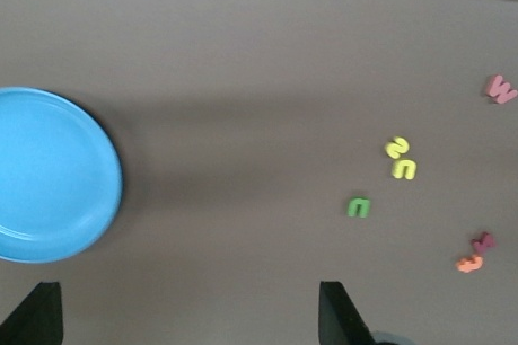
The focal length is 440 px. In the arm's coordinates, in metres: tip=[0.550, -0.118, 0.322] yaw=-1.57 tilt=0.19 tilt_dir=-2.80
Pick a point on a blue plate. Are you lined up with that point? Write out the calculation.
Blue plate: pixel (26, 174)
Where the gripper would land: (189, 102)
Offset right in the picture ≈ -0.184 m
Offset up in the picture ≈ -0.075 m
Picture right, in the arm's axes = (cos(yaw), sin(yaw)) = (cos(-1.57), sin(-1.57)) = (0.001, -1.000)
Picture up, in the arm's axes = (-sin(yaw), cos(yaw)) = (1.000, 0.001)
Move = offset right × picture right + offset up × picture up = -0.184 × (0.001, -1.000) + (-0.075) × (1.000, 0.001) = (-0.075, 0.184) m
Goal = tip + move = (0.550, -0.118) + (-0.075, 0.184) = (0.475, 0.066) m
Distance to move = √((-0.075)² + 0.184²) = 0.199 m
Lined up (within 0.02 m)? 0.199 ≥ 0.02, so no
